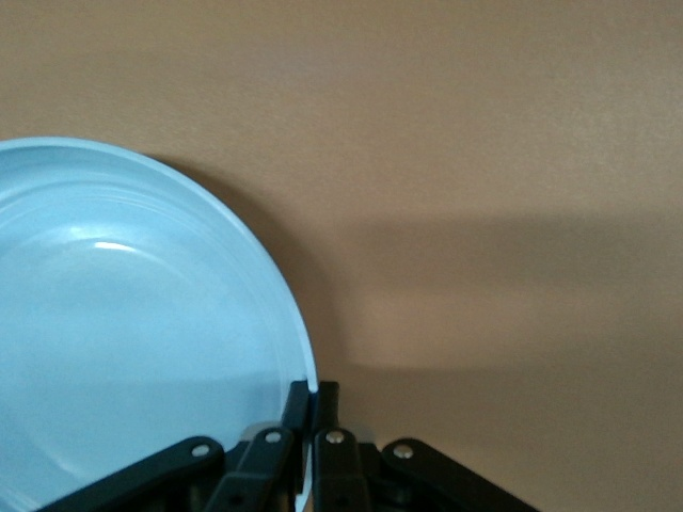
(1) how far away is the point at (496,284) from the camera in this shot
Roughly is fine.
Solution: 0.17 meters
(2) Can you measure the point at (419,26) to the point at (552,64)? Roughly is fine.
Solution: 0.05 meters
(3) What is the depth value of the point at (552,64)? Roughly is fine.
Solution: 0.16 meters
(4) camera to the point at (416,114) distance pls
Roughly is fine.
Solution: 0.16 meters
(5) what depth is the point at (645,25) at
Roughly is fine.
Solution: 0.16 meters
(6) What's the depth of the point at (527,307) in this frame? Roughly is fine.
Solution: 0.17 meters
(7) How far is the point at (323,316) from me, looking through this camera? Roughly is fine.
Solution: 0.18 meters
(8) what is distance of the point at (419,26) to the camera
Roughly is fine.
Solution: 0.16 meters
